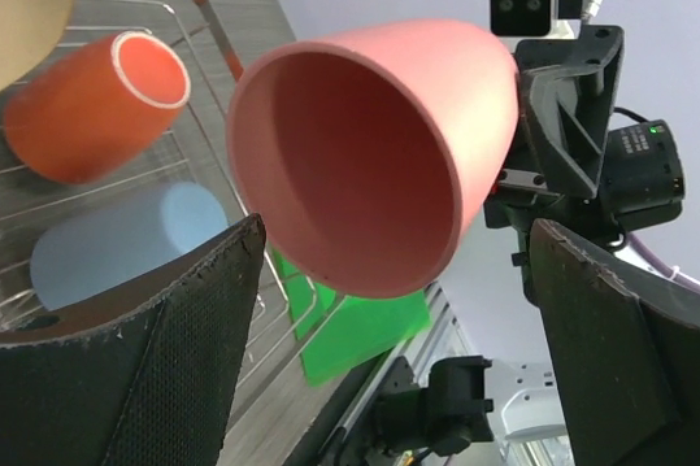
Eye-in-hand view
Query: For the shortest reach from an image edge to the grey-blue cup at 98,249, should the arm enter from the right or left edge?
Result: left
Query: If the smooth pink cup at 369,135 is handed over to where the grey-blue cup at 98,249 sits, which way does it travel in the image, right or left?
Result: left
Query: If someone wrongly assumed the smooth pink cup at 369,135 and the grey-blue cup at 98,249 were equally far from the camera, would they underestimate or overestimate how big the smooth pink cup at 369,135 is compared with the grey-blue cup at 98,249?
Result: overestimate
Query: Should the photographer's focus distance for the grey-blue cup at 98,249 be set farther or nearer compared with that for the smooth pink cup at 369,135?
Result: farther
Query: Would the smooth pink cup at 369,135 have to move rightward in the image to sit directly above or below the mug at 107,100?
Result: no
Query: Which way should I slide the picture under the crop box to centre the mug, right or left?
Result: right
